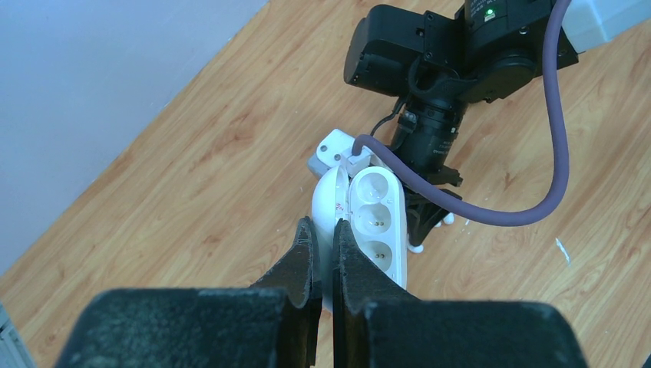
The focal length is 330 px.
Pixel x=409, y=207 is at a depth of 308 millimeters.
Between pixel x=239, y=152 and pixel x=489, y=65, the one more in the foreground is pixel x=489, y=65.
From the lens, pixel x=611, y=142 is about 402 millimeters away.
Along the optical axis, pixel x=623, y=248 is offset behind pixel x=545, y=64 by 164 millimeters.
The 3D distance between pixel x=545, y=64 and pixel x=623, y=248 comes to 291 millimeters.
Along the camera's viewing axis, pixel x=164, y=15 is 479 millimeters out.
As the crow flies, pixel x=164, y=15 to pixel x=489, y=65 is 461 millimeters.
